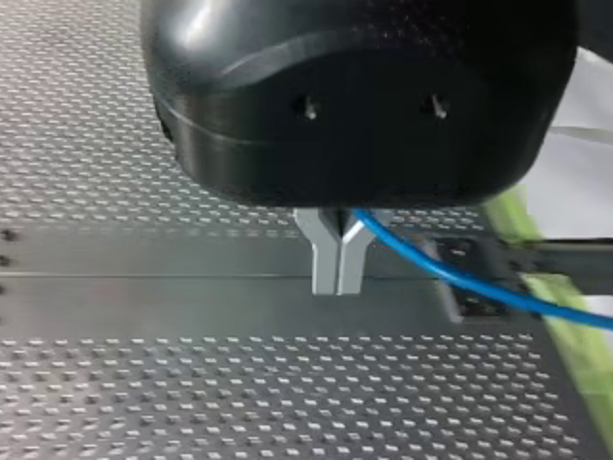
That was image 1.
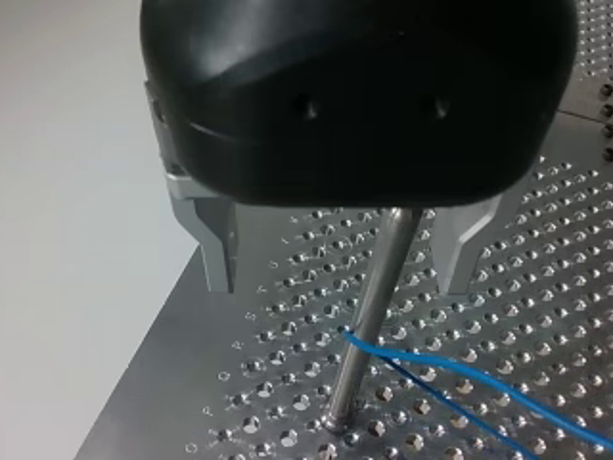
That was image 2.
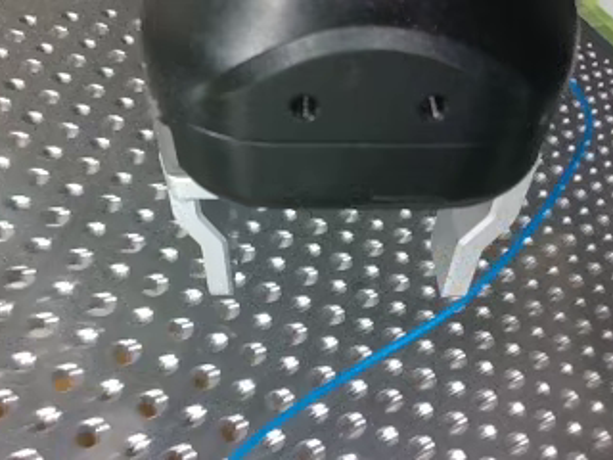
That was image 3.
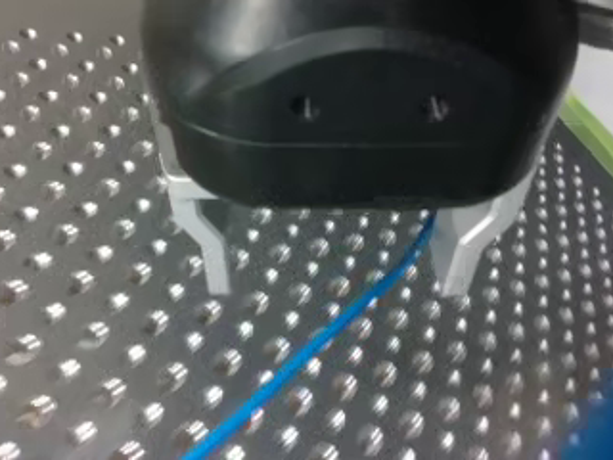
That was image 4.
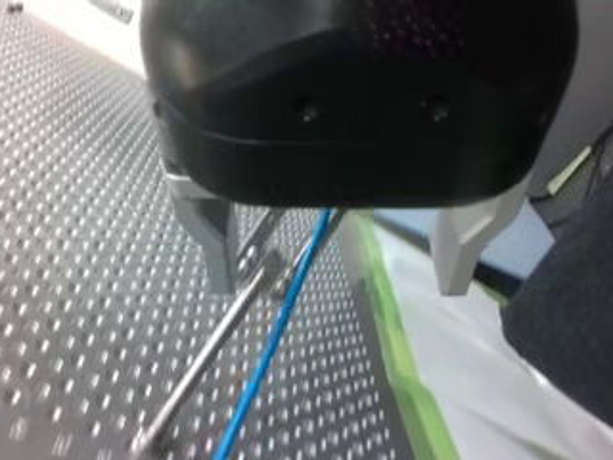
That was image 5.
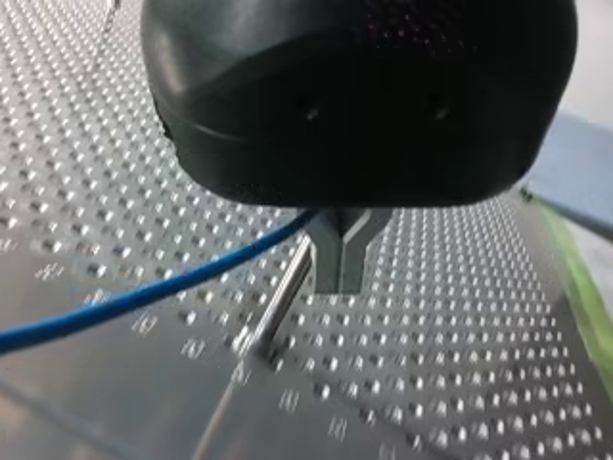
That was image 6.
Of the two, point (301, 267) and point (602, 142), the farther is point (602, 142).
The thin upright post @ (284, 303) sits 0.22 metres from the camera.
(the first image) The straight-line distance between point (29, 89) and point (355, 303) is 0.45 metres.
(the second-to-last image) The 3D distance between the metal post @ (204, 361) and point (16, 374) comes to 0.09 metres.
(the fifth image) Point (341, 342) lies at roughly 0.50 metres from the camera.
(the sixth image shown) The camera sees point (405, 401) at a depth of 0.24 metres.
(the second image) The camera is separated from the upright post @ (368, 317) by 0.22 metres.
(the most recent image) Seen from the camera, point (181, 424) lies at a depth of 0.18 metres.
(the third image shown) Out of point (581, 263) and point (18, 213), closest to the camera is point (18, 213).
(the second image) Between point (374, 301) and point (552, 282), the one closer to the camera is point (374, 301).
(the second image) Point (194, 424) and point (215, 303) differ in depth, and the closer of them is point (194, 424).
